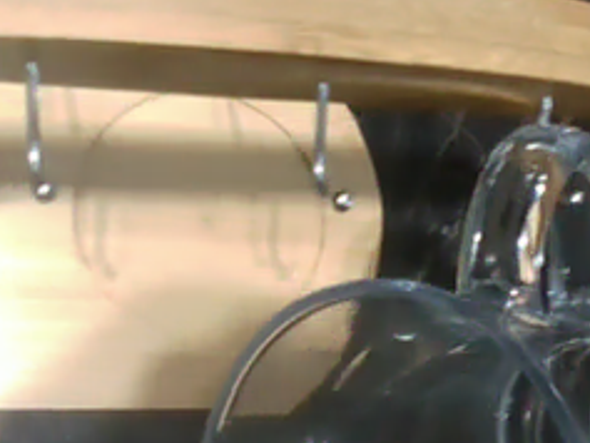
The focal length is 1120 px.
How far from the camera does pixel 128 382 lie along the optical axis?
1.389ft

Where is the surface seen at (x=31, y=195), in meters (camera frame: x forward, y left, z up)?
(0.420, 0.095, 0.009)

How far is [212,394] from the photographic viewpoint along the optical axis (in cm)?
43.2

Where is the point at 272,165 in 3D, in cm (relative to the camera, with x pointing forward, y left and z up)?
(45.2, 0.9, 2.2)

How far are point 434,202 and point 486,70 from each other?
9.70 inches

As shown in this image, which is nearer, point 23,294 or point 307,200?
point 23,294

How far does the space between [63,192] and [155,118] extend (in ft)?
0.150

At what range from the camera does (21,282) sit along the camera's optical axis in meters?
0.416

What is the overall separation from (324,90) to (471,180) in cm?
25.7

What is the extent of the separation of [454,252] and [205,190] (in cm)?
11.2

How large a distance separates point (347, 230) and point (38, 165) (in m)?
0.124

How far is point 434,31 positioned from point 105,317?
0.225 m

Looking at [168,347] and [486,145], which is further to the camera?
[486,145]

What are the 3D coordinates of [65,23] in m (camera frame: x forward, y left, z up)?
(0.216, 0.042, 0.036)

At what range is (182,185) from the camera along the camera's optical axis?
0.440 meters

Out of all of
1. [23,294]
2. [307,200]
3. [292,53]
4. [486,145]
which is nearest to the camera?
[292,53]

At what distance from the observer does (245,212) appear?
44.6 cm

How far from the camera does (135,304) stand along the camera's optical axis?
428mm

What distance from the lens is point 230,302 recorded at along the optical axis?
0.439 metres

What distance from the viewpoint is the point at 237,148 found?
44.9 centimetres

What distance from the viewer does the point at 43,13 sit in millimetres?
215

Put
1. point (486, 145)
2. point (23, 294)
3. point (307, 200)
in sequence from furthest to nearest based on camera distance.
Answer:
point (486, 145), point (307, 200), point (23, 294)

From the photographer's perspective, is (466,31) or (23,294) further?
(23,294)
